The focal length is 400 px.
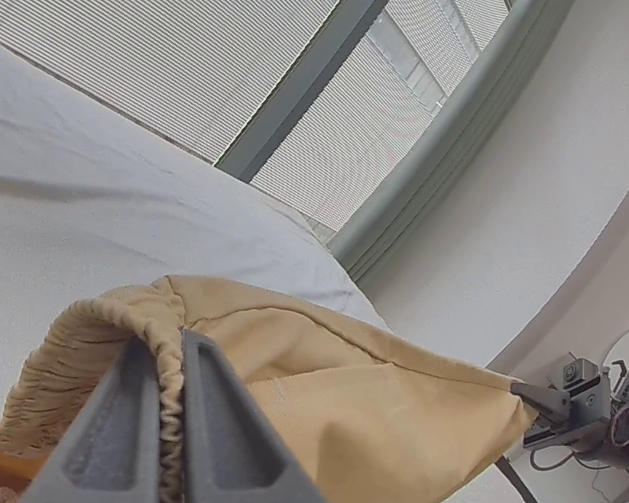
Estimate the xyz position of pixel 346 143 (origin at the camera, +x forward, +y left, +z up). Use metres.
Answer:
(1.780, -0.155, 0.465)

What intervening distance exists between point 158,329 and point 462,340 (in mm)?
2200

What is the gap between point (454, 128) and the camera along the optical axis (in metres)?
1.948

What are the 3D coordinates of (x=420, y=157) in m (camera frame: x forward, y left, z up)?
(1.938, -0.519, 0.421)

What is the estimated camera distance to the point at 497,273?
2.067 metres

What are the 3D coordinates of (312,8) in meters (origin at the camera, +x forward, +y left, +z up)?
(1.367, -0.044, 0.907)

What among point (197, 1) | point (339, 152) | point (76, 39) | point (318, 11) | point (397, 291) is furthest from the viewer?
point (397, 291)

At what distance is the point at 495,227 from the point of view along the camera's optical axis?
6.900 ft

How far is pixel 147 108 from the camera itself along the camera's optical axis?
1242mm

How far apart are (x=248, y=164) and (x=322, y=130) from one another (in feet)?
1.200

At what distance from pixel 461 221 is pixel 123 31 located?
1.874 metres

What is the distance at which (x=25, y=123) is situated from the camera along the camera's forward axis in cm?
57.2

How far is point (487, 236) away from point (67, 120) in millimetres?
2000

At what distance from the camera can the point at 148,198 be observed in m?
0.776

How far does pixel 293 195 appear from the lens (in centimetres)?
179.5

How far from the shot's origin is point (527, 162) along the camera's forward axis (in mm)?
2064

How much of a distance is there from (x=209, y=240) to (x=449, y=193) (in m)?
1.701

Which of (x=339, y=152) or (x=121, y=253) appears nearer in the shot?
(x=121, y=253)

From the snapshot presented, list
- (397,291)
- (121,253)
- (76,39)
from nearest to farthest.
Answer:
(121,253)
(76,39)
(397,291)

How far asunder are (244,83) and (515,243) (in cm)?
153.6

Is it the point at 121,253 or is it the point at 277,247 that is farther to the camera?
the point at 277,247

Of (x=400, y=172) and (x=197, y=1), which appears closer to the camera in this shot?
(x=197, y=1)

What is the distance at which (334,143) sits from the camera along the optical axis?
1737mm
